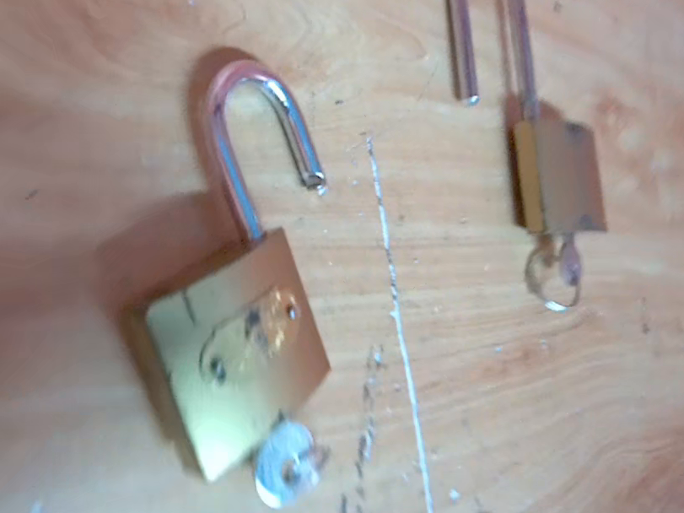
(1) Are the camera and the spot at pixel <388, 208> separated by more than 18 inches?
Options: Yes | No
Solution: No
(2) How far away from the viewer does the spot at pixel <227, 157> sit?
Options: 13.3 inches | 8.9 inches | 5.9 inches | 3.9 inches
Solution: 5.9 inches
(3) What depth does the camera see the spot at pixel <382, 360> at?
Options: 7.7 inches | 34.0 inches | 16.2 inches | 71.6 inches
Solution: 7.7 inches
(4) Which is farther away in this picture, the spot at pixel <315, 294> or the spot at pixel <131, 402>?
Options: the spot at pixel <315, 294> | the spot at pixel <131, 402>
Solution: the spot at pixel <315, 294>
(5) Please report the distance between the lens and the spot at pixel <363, 51>.
Options: 4.1 inches | 7.9 inches | 15.2 inches
Solution: 7.9 inches
(6) Please tell me the depth of the spot at pixel <444, 385> as seen from the camera.
Options: 4.3 inches | 8.6 inches
Solution: 8.6 inches
